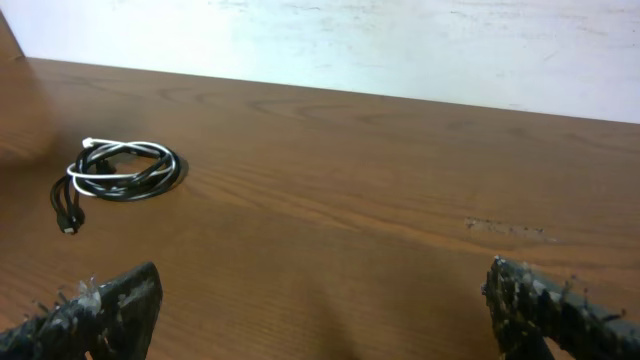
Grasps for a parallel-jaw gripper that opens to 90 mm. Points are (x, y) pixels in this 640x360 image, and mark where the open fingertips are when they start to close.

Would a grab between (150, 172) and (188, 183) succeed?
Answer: Yes

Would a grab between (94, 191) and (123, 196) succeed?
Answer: No

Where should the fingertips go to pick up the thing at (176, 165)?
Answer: [[71, 198], [123, 154]]

